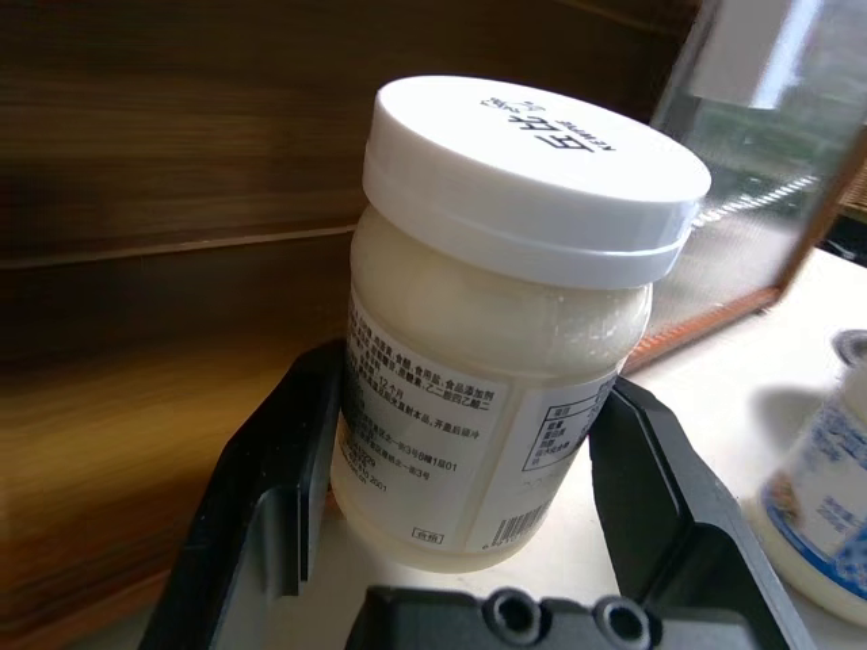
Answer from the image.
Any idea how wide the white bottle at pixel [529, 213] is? 0.045 m
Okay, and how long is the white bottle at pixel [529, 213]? 0.093 m
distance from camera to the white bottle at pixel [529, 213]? 0.063 m
